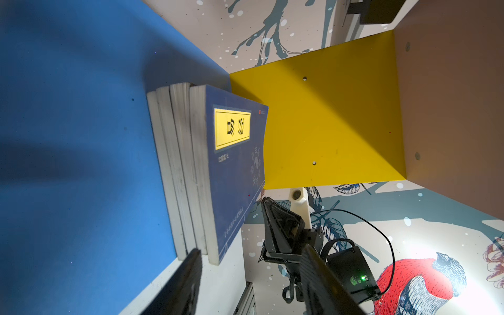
For this frame, decide whether the end effector is aligned with the yellow label at x=231, y=121 to within 0.9 inches. Answer yes or no.
Answer:
no
The book at x=209, y=125: lateral and vertical shift needed to align the TCP (inches)? Round it. Answer in a sentence.
Answer:
Aligning the claw with the book at x=209, y=125 in the gripper's own frame takes 1 inch to the left and 2 inches up.
What's the approach distance from the fingertips to the yellow label at x=231, y=121 (inches)? Round it. Answer in a sentence.
Answer:
Along the tool axis, the yellow label at x=231, y=121 sits beyond the tool tip by 4 inches.
